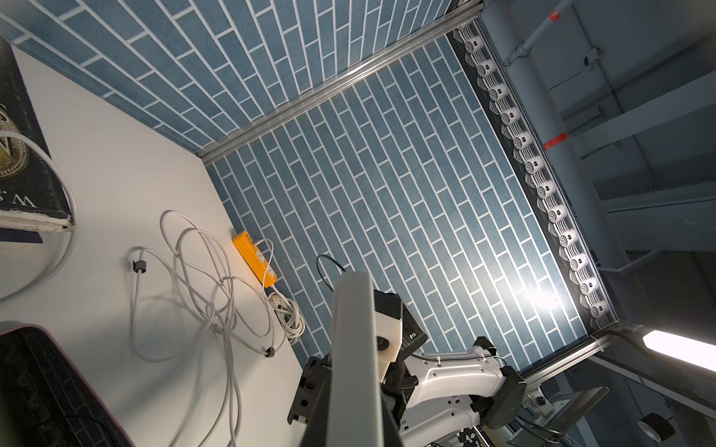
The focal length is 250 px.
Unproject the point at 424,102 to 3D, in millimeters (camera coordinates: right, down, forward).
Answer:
(228, -390, 761)

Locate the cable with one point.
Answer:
(211, 309)

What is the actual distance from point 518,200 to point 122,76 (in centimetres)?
98.7

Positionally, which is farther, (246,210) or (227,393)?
(246,210)

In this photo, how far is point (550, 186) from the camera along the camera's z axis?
0.768 m

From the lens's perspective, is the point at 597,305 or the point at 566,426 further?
the point at 597,305

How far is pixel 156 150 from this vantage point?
1.637 feet

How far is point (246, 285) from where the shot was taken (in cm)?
60.9

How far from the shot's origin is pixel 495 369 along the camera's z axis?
0.402 m

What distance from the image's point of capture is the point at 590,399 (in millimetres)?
617

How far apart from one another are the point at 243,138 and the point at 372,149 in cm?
38.4

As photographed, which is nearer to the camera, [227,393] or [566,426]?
[227,393]

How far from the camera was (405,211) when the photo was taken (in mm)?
767

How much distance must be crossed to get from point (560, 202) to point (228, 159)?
1027 mm

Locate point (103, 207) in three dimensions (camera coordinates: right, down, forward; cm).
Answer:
(-31.7, -4.0, 32.2)

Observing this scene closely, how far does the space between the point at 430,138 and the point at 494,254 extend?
0.389m

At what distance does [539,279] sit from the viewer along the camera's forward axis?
0.777 m

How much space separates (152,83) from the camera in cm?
47.2
